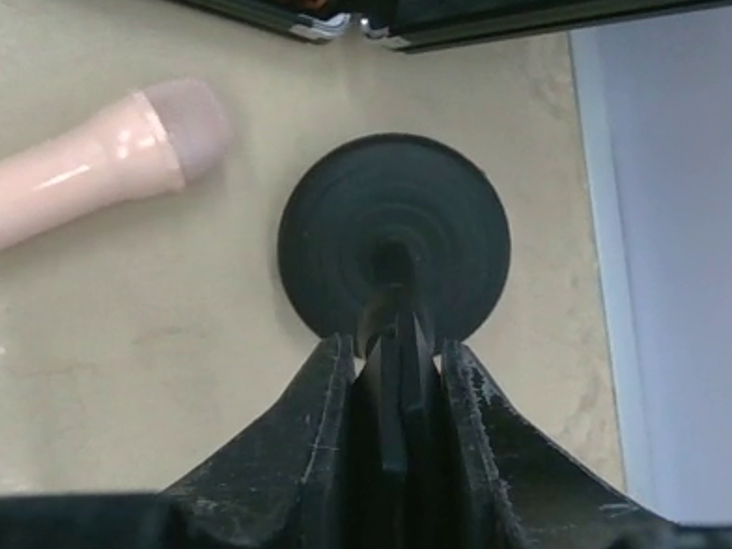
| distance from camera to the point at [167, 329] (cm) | 39.4 |
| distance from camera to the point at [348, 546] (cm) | 10.9 |
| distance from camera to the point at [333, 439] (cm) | 9.7 |
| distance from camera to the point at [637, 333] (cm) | 50.7 |
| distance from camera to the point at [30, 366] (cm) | 37.2 |
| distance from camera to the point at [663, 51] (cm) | 47.0 |
